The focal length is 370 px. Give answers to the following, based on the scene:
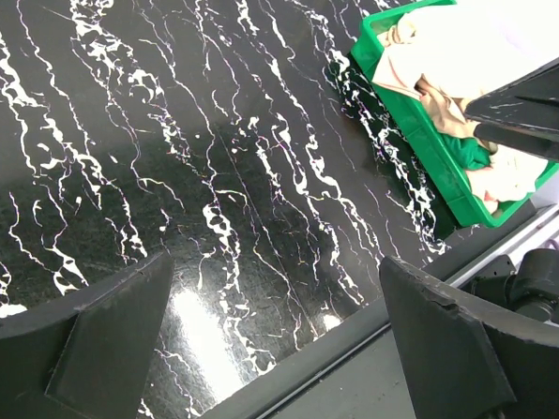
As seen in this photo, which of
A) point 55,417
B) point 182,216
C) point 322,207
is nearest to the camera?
point 55,417

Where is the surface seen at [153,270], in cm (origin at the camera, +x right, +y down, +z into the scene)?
(-4.4, 2.1, 12.8)

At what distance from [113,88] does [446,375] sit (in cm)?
45.7

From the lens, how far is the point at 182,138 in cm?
44.9

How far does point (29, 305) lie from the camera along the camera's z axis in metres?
0.339

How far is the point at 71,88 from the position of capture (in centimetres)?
41.5

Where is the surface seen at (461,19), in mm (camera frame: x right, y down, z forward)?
(277, -289, 556)

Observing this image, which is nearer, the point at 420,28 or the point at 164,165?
the point at 164,165

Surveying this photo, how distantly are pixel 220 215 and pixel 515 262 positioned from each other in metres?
0.505

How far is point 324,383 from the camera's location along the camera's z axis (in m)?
0.422

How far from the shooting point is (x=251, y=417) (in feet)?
1.266

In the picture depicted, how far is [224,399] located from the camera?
380 mm

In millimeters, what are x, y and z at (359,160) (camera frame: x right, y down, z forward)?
(119, -72, 546)

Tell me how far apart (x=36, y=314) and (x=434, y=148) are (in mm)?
563

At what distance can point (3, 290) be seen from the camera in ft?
1.099

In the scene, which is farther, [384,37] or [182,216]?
[384,37]

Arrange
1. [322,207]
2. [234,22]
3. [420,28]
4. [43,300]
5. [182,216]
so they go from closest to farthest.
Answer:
[43,300] → [182,216] → [322,207] → [234,22] → [420,28]

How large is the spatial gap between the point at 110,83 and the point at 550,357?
0.480 metres

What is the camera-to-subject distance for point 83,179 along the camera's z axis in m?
0.391

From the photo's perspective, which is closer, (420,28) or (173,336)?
(173,336)

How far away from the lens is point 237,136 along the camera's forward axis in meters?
0.479

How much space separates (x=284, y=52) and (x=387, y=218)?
292 millimetres

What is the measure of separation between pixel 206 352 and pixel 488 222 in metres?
0.427
